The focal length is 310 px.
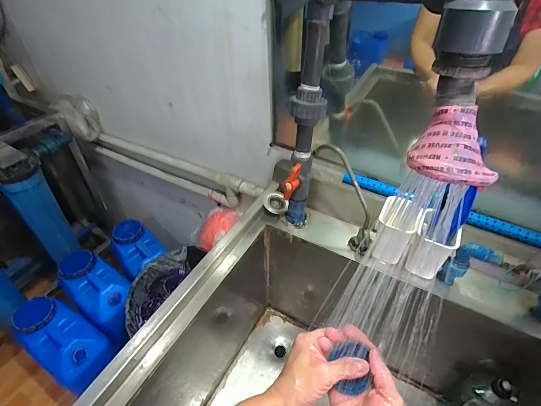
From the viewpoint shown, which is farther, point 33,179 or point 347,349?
point 33,179

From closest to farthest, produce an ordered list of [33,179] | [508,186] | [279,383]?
[279,383], [508,186], [33,179]

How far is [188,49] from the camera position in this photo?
779 millimetres

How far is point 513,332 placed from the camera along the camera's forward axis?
57.4 centimetres

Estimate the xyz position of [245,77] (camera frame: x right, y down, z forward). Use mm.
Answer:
(-57, -297, 736)

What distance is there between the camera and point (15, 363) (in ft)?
4.240

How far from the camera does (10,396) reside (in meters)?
1.210

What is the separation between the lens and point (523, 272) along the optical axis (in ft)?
1.679

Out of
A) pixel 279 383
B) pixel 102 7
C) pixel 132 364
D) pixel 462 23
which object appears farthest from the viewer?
pixel 102 7

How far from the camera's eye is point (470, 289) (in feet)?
1.980

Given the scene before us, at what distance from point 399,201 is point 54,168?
140.9cm

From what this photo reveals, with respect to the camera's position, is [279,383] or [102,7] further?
[102,7]

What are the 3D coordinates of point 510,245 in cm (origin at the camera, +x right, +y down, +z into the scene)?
(47.8, 8.5, 60.6)

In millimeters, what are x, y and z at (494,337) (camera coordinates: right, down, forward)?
(456, 272, 620)

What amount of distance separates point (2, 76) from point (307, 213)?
3.794 ft

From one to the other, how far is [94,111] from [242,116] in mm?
616

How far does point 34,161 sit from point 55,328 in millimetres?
539

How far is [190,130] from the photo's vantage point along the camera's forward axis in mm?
955

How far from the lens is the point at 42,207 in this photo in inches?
41.09

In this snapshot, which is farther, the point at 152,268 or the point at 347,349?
the point at 152,268

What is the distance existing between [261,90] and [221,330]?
72.6 cm

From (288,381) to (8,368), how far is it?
148.5 cm

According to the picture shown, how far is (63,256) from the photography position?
117.2cm
